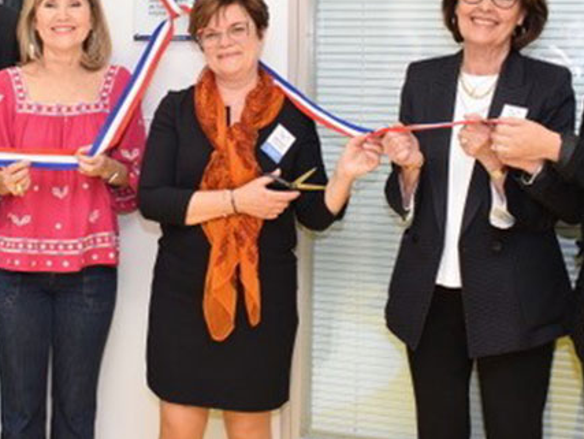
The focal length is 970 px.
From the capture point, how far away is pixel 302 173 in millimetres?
2828

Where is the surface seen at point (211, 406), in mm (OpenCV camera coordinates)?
(-235, 543, 2845)

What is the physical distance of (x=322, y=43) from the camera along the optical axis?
322 centimetres

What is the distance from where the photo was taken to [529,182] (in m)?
2.48

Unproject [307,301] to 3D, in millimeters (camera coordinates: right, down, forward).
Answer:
(48, 274, 3295)

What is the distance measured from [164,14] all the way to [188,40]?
0.13 m

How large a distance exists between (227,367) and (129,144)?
76cm

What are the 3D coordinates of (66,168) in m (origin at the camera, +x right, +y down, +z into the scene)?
(-0.66, -0.15, 2.79)

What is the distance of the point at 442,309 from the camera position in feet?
8.83

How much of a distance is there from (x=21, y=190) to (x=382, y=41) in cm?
126

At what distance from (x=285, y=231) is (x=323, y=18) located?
790 millimetres

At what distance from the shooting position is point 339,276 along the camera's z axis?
329 cm

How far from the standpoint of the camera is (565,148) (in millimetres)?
2409

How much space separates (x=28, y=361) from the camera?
9.78 ft

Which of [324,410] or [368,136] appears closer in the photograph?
[368,136]

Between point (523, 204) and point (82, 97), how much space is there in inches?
52.7

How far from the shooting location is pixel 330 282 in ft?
10.8

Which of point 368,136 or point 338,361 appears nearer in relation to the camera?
point 368,136

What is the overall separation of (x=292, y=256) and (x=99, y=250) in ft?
1.96

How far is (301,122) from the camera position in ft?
9.38

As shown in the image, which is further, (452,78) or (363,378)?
(363,378)
